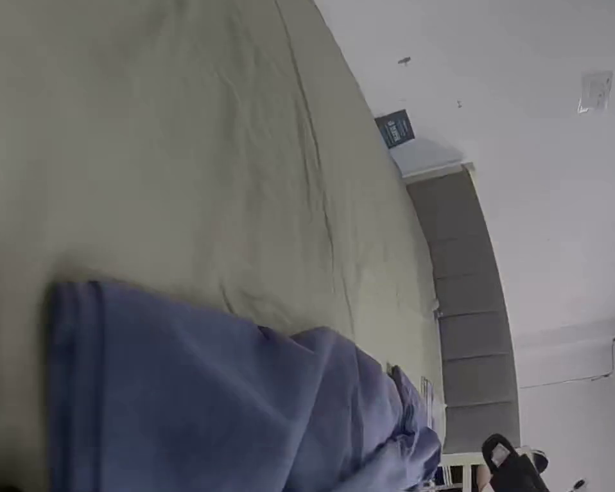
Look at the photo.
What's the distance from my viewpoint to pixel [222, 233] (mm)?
~181 mm
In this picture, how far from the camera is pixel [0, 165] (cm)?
~8.0 cm
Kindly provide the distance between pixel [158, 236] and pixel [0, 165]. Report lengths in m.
~0.068 m
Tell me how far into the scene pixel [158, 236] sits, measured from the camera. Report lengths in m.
~0.137 m
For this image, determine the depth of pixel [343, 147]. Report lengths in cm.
~51.2 cm
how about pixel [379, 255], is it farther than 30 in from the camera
no
